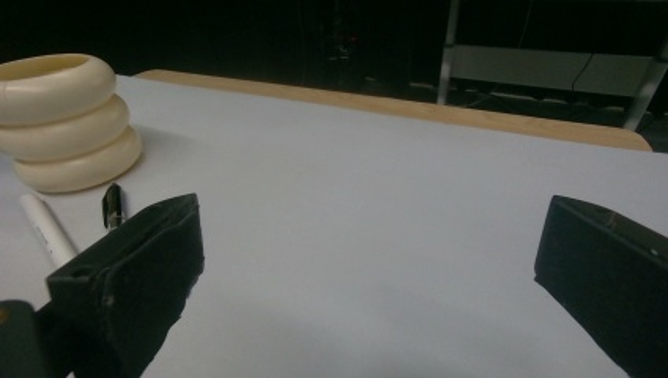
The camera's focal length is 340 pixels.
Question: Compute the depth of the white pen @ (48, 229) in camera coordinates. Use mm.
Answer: Roughly 248 millimetres.

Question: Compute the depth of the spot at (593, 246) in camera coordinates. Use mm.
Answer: Roughly 72 millimetres.

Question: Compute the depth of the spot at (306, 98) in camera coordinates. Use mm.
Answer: Roughly 514 millimetres.

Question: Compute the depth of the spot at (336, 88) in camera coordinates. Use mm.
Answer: Roughly 1876 millimetres.

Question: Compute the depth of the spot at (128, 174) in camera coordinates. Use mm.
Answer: Roughly 326 millimetres.

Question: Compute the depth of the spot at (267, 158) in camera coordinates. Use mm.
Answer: Roughly 338 millimetres.

